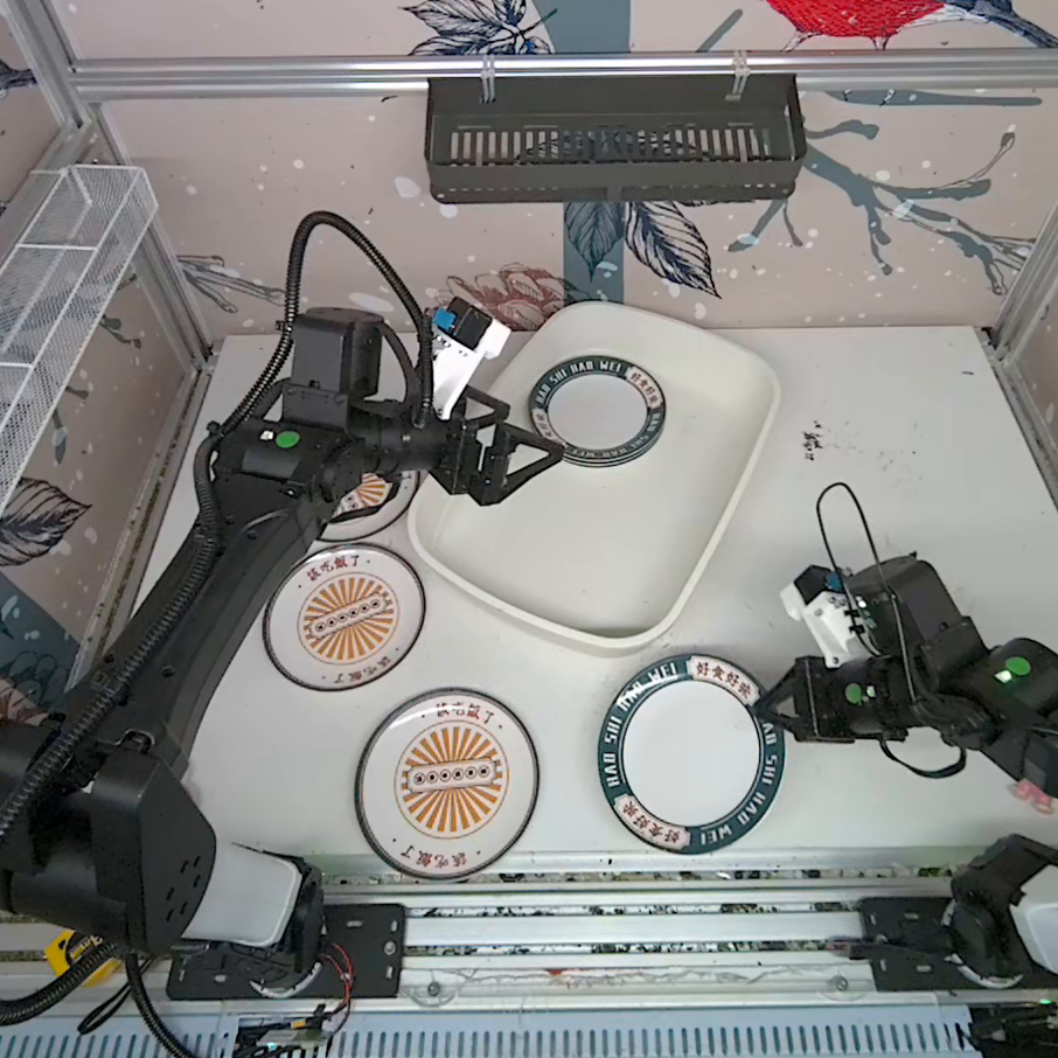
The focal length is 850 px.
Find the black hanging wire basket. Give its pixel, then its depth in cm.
(535, 146), 106.9 cm
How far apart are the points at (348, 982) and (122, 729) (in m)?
0.452
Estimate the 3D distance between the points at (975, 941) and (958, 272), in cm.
84.8
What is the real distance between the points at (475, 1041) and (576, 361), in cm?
75.6
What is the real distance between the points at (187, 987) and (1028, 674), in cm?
73.0
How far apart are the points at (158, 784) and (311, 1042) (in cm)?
45.8
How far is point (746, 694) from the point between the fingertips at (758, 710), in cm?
1.8
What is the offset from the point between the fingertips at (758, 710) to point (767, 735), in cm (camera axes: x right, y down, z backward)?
0.5, 1.7, 1.7
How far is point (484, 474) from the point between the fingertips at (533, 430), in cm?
10.0
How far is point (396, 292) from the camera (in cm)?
67.1
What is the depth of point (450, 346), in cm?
67.0
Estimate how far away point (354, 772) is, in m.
0.838
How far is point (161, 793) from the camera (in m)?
0.415
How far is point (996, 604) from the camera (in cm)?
97.0
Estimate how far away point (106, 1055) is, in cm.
70.7
